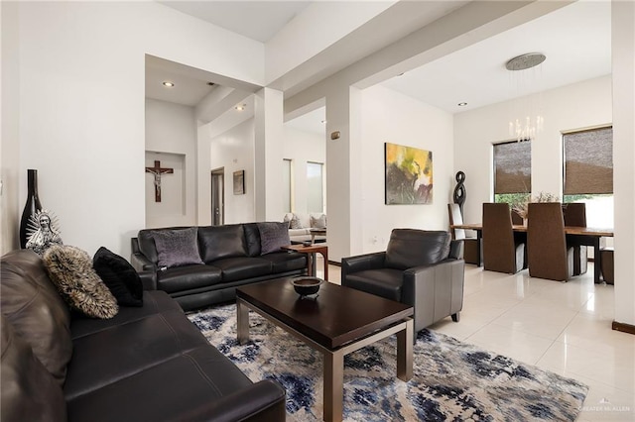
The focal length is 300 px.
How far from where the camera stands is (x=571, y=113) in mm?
5539

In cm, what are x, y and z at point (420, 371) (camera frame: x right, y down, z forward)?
(65, 102, 188)

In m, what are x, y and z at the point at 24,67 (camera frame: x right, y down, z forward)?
(-2.86, -1.40, 2.90)

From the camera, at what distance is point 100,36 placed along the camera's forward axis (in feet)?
10.8

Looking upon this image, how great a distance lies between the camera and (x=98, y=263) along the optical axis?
75.6 inches

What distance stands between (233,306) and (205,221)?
400 cm

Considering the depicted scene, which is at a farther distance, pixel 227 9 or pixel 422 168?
pixel 422 168

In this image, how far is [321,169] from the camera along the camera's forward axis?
362 inches

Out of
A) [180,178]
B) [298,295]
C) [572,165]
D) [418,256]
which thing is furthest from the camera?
[180,178]

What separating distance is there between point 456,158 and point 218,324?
22.4ft

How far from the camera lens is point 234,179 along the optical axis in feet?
26.1

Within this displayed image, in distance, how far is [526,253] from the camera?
15.6 ft

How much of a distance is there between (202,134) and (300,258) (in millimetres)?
4579

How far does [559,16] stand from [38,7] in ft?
18.9

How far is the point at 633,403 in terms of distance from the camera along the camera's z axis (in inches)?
62.9

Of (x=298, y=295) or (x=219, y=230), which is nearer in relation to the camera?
(x=298, y=295)

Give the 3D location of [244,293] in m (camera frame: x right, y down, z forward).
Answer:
(-0.53, 0.60, 2.15)

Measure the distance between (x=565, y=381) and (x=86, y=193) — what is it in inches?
173

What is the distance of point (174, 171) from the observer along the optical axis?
6844 millimetres

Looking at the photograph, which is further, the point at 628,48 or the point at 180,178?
the point at 180,178

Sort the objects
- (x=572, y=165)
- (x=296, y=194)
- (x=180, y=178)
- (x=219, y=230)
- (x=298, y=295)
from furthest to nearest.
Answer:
(x=296, y=194) → (x=180, y=178) → (x=572, y=165) → (x=219, y=230) → (x=298, y=295)

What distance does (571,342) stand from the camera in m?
2.29

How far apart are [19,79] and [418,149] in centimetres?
616
